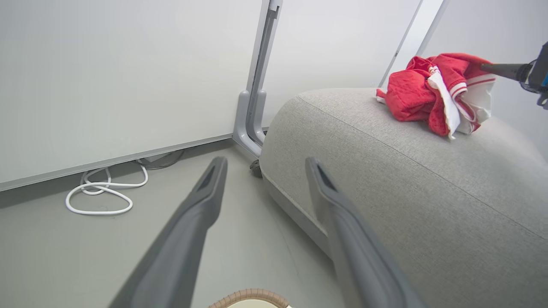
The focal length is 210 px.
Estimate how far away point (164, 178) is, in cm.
62.1
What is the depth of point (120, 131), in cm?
50.6
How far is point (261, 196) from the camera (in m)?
0.650
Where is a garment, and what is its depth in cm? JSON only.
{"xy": [438, 93], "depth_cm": 34.4}
